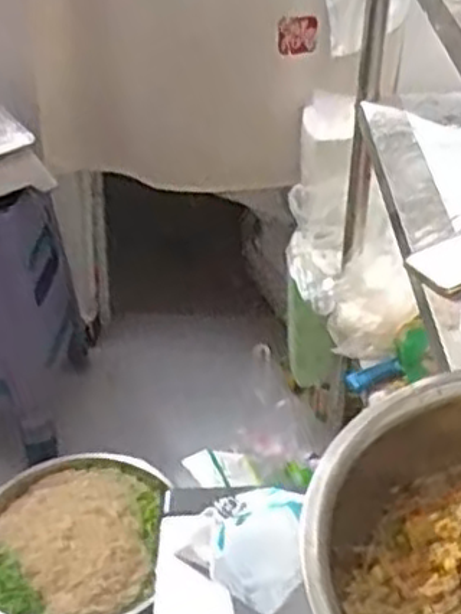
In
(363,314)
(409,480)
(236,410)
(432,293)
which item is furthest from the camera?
(236,410)

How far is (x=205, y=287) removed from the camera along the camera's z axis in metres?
2.206

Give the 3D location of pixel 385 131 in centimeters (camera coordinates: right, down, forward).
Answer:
(24.2, -27.3, 138.2)

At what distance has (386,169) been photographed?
4.170ft

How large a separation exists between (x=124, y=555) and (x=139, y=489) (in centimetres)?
18.9

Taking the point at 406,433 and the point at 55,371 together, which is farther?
the point at 55,371

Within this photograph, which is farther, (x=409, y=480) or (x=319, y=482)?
(x=409, y=480)

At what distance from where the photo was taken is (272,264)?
2148mm

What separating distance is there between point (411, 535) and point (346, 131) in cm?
122.4

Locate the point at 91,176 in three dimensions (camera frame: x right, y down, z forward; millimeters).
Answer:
(-308, -292, 2036)

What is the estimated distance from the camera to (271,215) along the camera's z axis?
6.819 ft

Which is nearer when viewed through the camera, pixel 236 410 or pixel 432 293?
pixel 432 293

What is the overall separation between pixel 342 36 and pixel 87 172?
2.478ft

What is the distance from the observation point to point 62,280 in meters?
1.801

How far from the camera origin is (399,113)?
141.8cm

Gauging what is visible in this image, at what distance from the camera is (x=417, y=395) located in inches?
29.56

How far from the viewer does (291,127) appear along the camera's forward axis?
1.967m

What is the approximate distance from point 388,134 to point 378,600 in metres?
0.857

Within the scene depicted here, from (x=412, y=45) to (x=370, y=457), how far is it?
1248mm

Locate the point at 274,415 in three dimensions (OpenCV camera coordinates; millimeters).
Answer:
(92, 224, 1853)

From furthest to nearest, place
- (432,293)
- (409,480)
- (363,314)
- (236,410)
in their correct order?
(236,410) > (363,314) > (432,293) > (409,480)

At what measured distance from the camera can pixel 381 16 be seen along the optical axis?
1.461 m

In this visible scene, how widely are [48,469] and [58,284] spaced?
0.374 metres
